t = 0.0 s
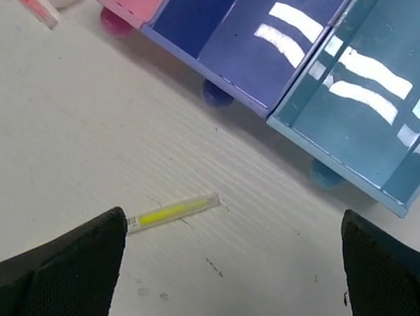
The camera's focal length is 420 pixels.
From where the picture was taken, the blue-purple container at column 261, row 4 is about 26.2 centimetres away.
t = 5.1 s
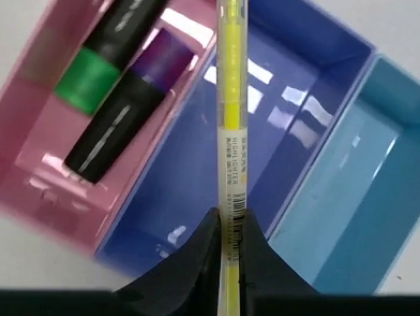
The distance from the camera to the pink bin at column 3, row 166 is 25.3 centimetres.
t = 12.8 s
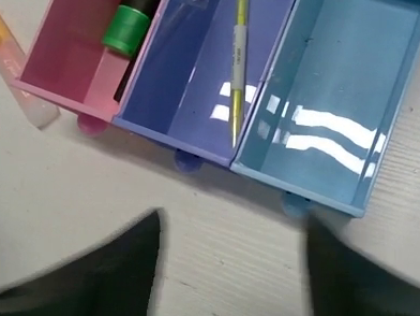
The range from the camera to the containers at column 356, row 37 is 29.1 centimetres.
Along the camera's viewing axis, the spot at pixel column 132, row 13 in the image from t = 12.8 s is 32.0 centimetres out.
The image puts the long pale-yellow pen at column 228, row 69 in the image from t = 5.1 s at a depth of 14.1 centimetres.
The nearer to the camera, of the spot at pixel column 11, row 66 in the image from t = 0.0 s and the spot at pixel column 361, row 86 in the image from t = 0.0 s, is the spot at pixel column 361, row 86 in the image from t = 0.0 s.
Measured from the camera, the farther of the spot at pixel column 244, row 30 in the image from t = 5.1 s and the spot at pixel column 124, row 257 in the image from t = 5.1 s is the spot at pixel column 124, row 257 in the image from t = 5.1 s.
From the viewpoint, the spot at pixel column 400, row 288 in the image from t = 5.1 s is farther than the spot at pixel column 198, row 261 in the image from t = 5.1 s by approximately 21.2 centimetres.
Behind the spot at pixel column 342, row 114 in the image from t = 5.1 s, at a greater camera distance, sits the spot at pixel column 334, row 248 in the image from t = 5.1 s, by 7.9 centimetres.
